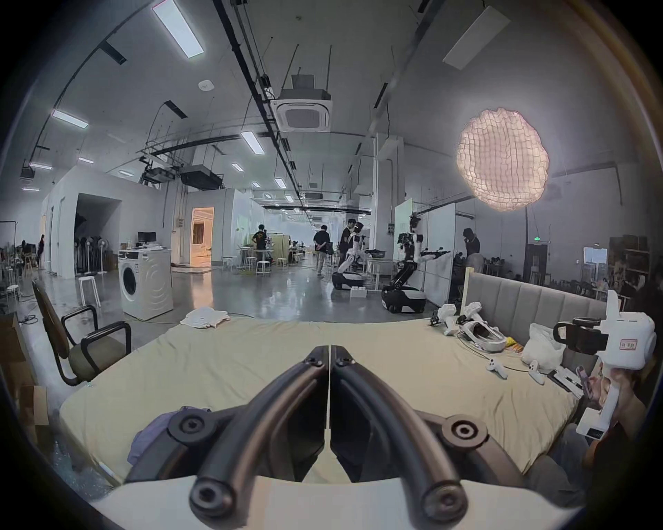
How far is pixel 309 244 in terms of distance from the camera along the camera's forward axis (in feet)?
24.705

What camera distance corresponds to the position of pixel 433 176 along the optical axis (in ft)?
22.194

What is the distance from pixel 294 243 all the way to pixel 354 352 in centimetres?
683.5

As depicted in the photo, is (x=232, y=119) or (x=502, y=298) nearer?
(x=502, y=298)

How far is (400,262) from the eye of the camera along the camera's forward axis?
302.2 centimetres

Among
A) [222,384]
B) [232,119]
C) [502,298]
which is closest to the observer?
[222,384]

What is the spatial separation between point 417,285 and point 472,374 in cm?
361.4

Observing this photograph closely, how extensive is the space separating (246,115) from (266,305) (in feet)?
18.234

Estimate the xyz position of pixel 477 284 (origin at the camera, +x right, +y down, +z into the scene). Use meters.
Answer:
(1.053, 0.134, 1.157)

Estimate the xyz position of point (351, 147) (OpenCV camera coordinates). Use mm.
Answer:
(757, -4531, 6578)

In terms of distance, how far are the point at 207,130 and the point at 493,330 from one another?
27.121 feet

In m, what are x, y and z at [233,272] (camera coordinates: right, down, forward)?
(-3.133, 0.216, 5.722)

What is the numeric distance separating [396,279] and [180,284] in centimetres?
459.0

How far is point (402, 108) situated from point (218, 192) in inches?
267.75

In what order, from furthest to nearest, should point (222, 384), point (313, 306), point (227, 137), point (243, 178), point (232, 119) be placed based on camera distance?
1. point (243, 178)
2. point (232, 119)
3. point (227, 137)
4. point (313, 306)
5. point (222, 384)

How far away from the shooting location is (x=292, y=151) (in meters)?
7.015

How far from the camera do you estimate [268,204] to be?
7607 mm

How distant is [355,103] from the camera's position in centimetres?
425.5

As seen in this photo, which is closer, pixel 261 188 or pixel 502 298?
pixel 502 298

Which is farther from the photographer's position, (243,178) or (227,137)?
(243,178)

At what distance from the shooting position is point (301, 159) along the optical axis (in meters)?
7.649

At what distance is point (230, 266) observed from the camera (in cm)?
602.2

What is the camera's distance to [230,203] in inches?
246.66
